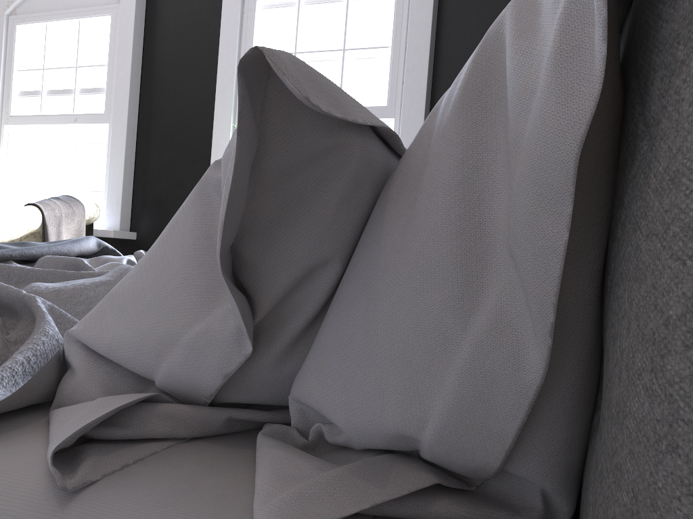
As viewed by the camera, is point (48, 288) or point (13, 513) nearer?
point (13, 513)

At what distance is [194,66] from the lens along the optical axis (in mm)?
5348

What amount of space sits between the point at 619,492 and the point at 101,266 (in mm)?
1717

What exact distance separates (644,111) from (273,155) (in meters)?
0.32

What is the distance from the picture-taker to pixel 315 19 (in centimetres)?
482

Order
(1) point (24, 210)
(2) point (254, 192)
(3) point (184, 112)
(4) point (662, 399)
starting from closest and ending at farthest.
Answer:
1. (4) point (662, 399)
2. (2) point (254, 192)
3. (1) point (24, 210)
4. (3) point (184, 112)

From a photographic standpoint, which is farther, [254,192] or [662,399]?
[254,192]

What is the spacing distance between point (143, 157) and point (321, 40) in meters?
2.00

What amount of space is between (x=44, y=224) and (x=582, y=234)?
441 centimetres

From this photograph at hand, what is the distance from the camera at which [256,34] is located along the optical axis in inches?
198

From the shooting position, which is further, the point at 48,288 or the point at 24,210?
the point at 24,210

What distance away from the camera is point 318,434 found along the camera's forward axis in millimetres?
627

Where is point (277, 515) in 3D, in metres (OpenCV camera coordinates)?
(-0.05, 0.18, 0.45)

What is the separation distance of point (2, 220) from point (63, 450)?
3.91 m

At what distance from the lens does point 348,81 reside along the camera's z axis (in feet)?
15.4

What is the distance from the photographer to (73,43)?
5.77 metres

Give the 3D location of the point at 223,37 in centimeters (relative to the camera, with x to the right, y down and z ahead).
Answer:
(-104, -198, 507)

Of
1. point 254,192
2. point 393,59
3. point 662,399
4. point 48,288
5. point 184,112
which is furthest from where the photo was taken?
point 184,112

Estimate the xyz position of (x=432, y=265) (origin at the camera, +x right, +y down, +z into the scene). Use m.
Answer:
(0.07, 0.00, 0.50)

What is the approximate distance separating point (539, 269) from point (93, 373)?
54 centimetres

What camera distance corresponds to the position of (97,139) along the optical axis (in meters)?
5.71

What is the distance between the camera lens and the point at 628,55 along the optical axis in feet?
1.46

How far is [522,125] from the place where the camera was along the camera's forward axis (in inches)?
17.2
